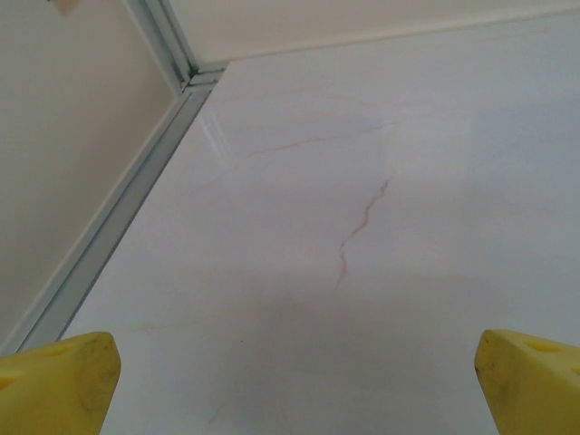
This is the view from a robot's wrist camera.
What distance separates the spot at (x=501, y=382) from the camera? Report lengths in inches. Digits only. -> 3.3
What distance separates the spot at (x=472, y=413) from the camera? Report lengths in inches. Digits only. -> 6.2
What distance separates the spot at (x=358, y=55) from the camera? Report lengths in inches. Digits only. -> 15.2
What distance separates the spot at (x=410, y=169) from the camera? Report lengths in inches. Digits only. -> 10.2
